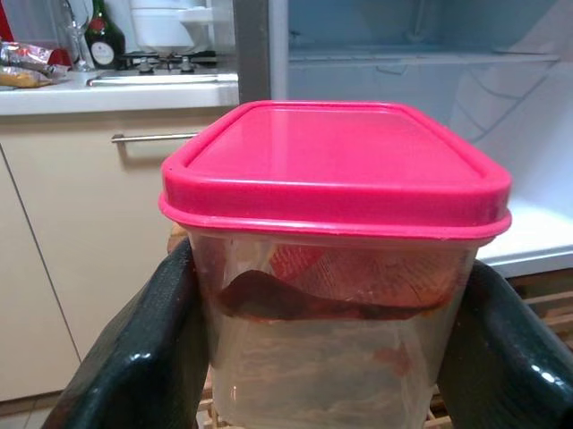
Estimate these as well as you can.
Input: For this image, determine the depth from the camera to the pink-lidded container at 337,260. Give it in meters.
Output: About 0.064 m.
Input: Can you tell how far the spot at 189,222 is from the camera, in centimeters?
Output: About 6.0 cm.
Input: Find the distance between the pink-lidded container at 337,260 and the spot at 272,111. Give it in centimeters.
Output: About 7.4 cm.
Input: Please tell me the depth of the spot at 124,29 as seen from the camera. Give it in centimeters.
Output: About 99.5 cm.
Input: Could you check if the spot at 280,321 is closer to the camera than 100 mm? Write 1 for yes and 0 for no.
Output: 1
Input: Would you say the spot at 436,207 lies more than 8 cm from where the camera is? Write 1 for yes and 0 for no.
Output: 0
